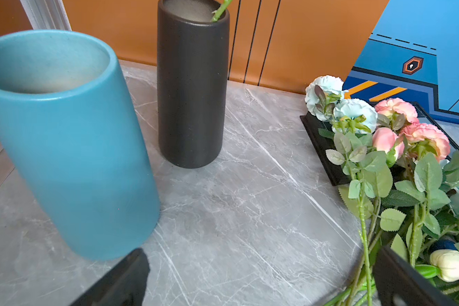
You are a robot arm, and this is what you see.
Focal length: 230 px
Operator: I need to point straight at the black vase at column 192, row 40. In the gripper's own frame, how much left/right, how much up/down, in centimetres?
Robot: To center the black vase at column 192, row 40 on the tool axis, the gripper moves 6.8 centimetres to the left and 5.7 centimetres up.
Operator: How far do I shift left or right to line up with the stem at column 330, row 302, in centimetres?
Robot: Looks like 8.1 centimetres to the right.
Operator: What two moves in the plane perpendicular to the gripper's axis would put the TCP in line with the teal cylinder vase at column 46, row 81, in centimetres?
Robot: Go 15.5 centimetres to the left and 4.0 centimetres up.
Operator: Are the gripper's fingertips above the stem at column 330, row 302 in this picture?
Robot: Yes.
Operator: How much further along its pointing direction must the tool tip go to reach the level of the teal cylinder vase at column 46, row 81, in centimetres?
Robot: 10.1 centimetres in the pointing direction.
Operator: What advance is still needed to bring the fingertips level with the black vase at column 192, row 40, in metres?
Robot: Approx. 0.174 metres.
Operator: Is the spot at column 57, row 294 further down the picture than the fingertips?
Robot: Yes.
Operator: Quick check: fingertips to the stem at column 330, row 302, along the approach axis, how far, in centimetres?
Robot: The stem at column 330, row 302 is 9.7 centimetres ahead.
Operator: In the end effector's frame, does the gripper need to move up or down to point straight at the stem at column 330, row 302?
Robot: For pointing at the stem at column 330, row 302, the required vertical shift in the gripper's frame is down.
